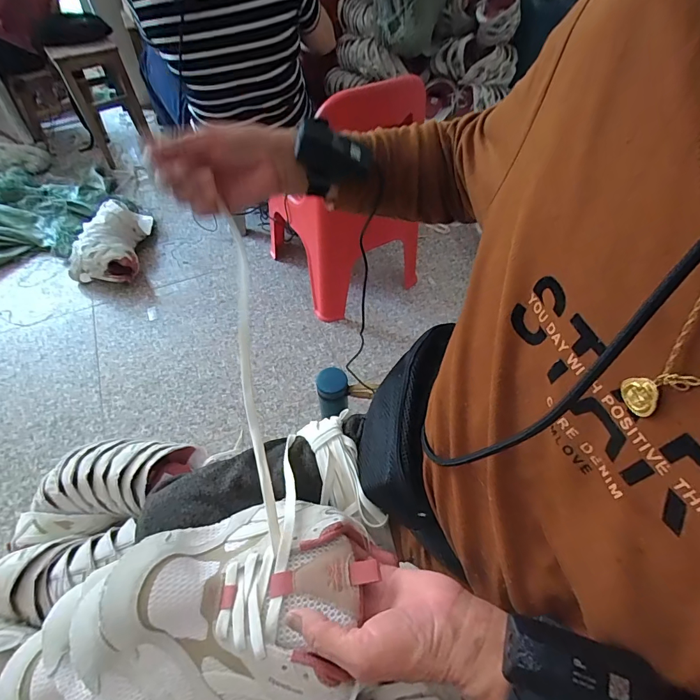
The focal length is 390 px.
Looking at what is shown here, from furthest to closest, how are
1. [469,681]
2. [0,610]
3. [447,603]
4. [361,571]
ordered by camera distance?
[0,610], [361,571], [447,603], [469,681]

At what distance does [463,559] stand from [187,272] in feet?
4.02

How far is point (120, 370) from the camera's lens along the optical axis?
1.06m

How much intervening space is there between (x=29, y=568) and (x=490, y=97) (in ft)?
6.15

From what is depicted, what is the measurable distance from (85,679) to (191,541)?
115 millimetres

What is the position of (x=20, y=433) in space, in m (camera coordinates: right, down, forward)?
(-0.793, 0.200, 0.945)

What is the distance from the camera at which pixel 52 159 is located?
5.364 feet

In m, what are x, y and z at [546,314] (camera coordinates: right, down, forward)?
(0.117, -0.021, 0.235)

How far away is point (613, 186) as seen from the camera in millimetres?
195

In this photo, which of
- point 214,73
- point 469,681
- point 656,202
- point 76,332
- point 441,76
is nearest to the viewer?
point 656,202

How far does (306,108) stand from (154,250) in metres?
0.68

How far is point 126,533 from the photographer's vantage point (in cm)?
69.3

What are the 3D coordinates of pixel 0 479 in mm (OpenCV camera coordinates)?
(-781, 289, 879)

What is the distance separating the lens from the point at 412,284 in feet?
4.05

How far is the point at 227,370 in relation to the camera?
1059 millimetres

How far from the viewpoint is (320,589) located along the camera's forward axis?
0.981 ft

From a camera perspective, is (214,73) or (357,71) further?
(357,71)

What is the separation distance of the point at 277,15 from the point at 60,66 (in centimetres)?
103.1

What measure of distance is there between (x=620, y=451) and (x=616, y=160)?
0.15 metres

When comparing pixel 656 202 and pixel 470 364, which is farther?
pixel 470 364

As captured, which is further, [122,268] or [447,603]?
[122,268]

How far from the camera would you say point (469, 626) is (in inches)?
10.07

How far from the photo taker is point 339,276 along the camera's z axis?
1.07 metres
